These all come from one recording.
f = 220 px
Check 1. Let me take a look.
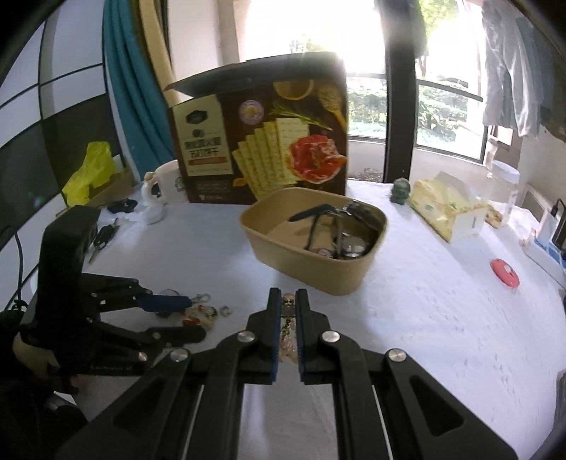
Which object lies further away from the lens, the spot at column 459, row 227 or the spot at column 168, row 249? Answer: The spot at column 168, row 249.
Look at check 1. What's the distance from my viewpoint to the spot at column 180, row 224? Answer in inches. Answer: 14.4 in.
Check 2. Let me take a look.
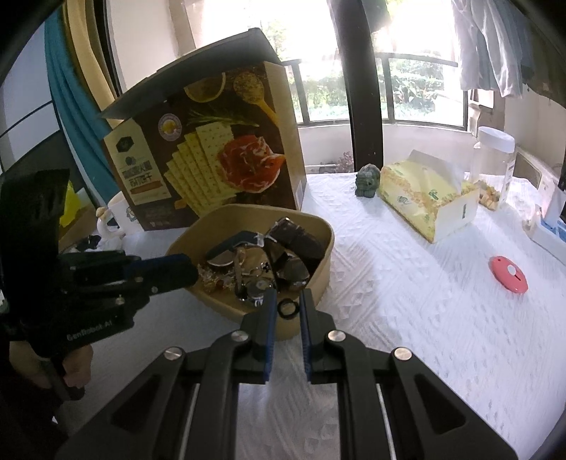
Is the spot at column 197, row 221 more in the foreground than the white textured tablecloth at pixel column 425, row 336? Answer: No.
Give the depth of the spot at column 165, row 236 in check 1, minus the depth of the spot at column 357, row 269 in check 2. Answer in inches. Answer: 5.2 in.
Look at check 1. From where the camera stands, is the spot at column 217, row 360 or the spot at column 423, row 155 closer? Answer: The spot at column 217, row 360.
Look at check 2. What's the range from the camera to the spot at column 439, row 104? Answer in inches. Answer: 51.9 in.
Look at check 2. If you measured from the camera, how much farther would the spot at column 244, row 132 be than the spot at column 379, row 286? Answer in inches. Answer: 1.6 in.
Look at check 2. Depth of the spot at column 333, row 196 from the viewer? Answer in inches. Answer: 12.8 in.
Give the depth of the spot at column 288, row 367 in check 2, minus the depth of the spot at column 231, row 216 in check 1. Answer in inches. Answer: -8.7 in.
